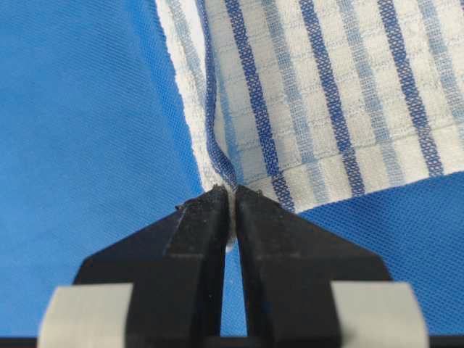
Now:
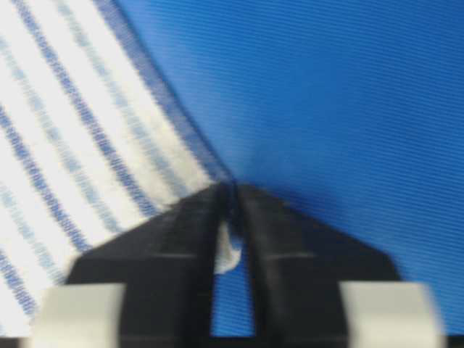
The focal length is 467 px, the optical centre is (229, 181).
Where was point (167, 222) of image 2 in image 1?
on the gripper
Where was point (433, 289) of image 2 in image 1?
on the gripper
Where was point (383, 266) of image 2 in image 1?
on the gripper
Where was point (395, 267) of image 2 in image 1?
on the gripper
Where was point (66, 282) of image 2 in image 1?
on the gripper
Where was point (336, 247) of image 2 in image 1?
on the gripper
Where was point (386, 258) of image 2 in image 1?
on the gripper
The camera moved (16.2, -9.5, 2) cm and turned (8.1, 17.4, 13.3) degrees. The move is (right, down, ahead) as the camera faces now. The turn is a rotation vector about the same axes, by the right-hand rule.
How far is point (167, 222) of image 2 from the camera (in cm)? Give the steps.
Same point in image 1: it moves with the camera, so can't triangulate
Depth by eye ≈ 11.0 cm
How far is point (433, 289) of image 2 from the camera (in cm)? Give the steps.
Same point in image 1: it moves with the camera, so can't triangulate
Depth by eye ≈ 7.8 cm
